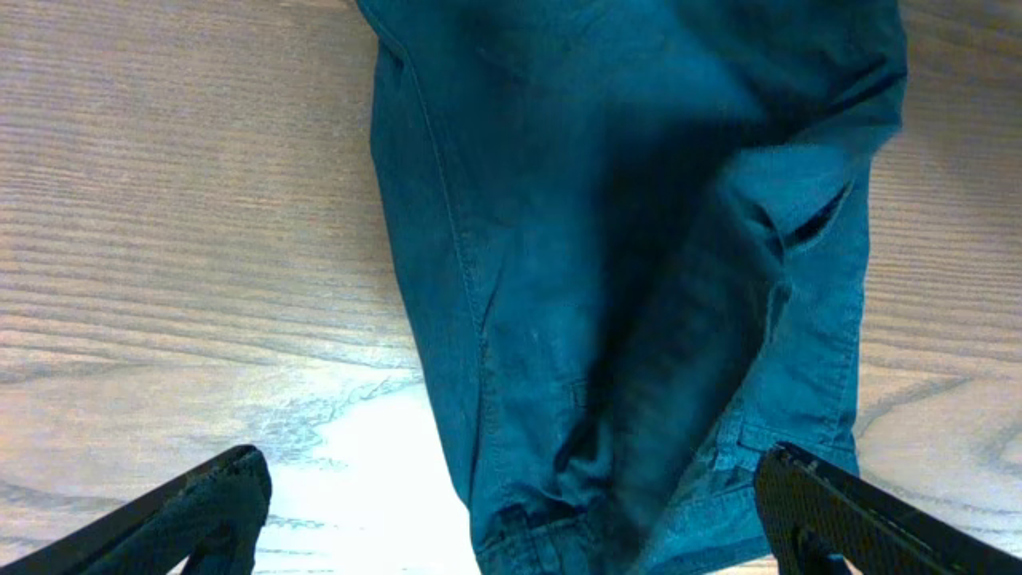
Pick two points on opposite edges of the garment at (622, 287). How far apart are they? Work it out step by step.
Physical size ≈ 25.4 cm
Edges: (401, 287), (861, 287)
Apparent size = 861 - 401 = 460 px
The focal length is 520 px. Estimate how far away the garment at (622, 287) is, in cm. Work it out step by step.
Distance = focal length · physical size / apparent size = 520 · 25.4 / 460 = 28.7 cm
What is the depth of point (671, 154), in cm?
28.5
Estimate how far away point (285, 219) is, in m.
0.254
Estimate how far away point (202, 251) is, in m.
0.248
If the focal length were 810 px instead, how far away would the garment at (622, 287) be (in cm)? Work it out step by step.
Distance = focal length · physical size / apparent size = 810 · 25.4 / 460 = 44.7 cm
